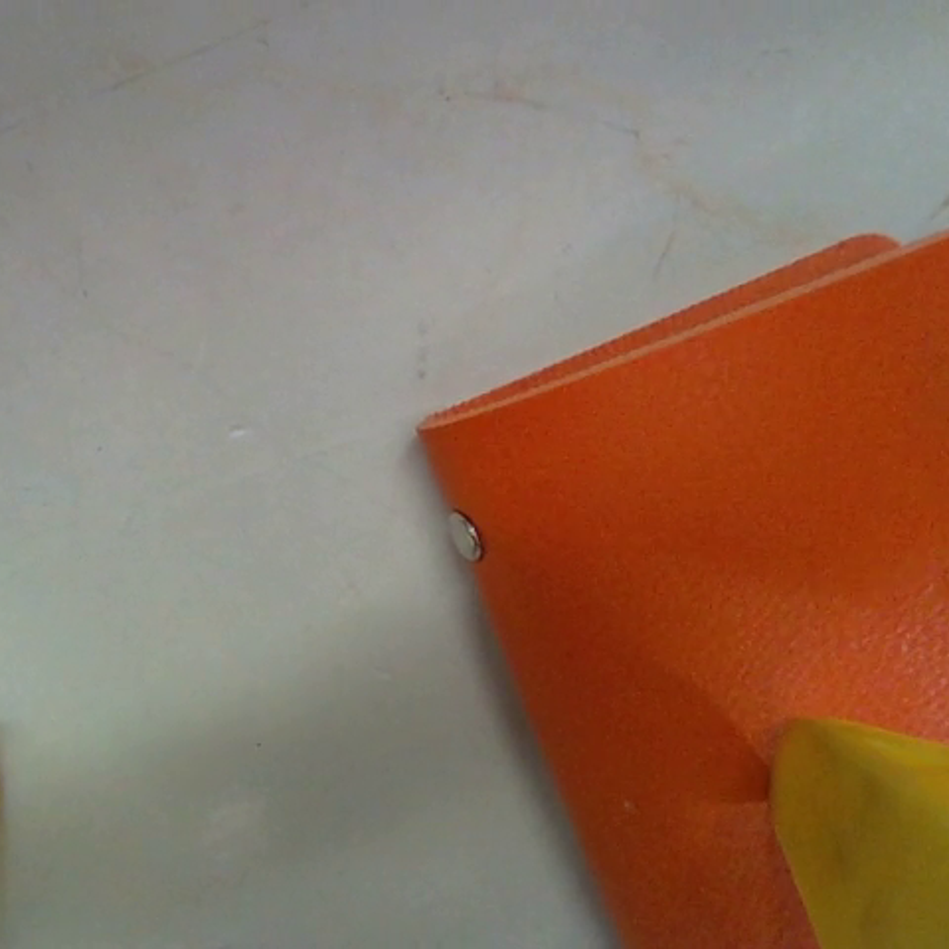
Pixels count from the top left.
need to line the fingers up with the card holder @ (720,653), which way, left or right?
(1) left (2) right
2

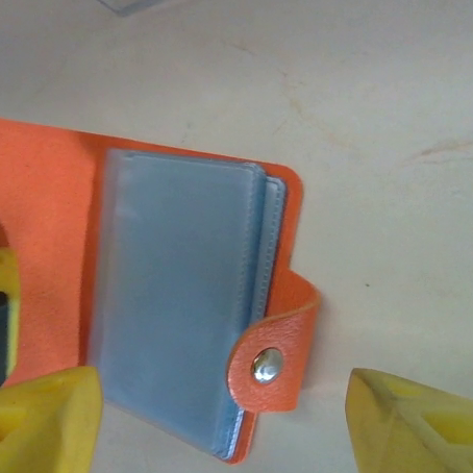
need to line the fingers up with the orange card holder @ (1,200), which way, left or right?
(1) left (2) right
1

